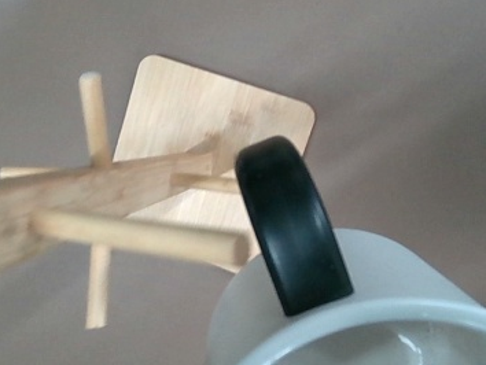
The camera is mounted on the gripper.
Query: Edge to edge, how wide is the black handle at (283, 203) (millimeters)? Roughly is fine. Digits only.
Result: 15
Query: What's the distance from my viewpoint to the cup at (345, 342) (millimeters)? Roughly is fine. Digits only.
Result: 192
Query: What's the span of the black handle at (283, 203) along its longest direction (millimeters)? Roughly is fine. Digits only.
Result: 37
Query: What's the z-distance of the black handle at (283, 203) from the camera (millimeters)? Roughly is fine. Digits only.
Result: 110
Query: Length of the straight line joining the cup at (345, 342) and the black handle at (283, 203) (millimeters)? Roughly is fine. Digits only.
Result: 99
